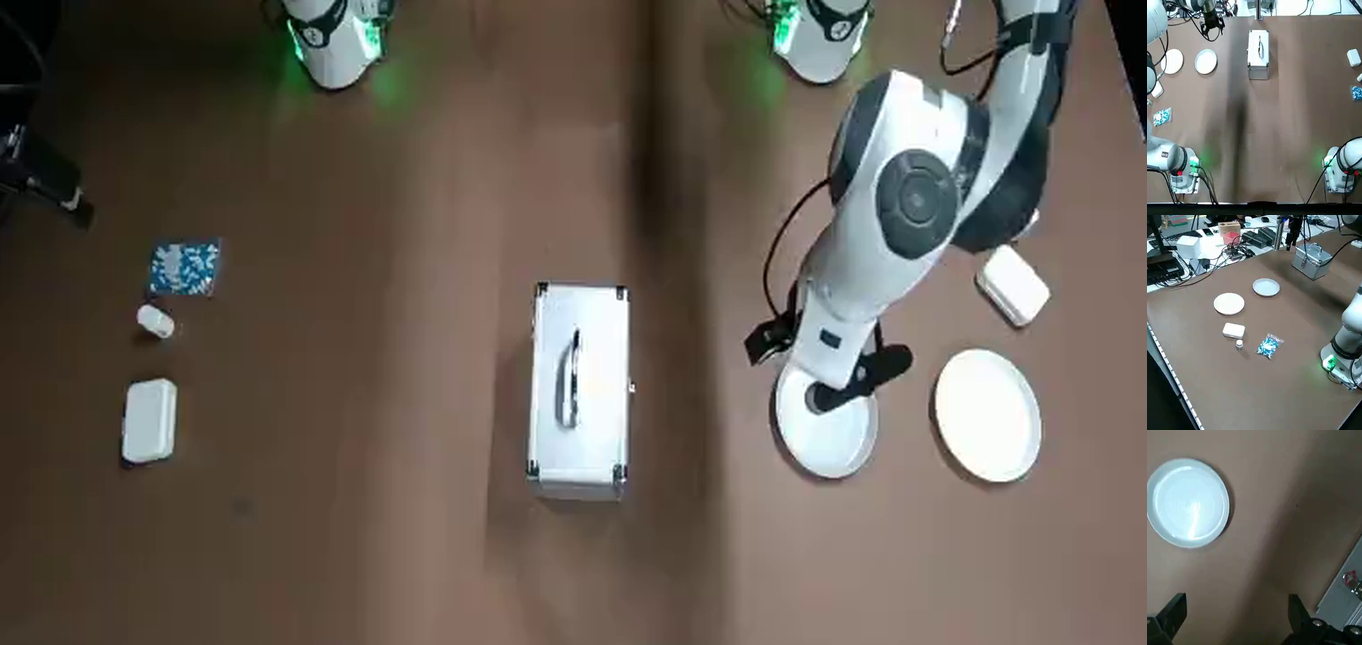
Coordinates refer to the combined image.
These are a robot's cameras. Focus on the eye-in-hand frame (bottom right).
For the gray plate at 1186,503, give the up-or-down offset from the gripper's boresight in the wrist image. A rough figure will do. 10 cm up.
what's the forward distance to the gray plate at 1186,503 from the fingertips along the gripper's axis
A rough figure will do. 24 cm.
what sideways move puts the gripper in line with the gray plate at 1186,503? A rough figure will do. 13 cm to the left.
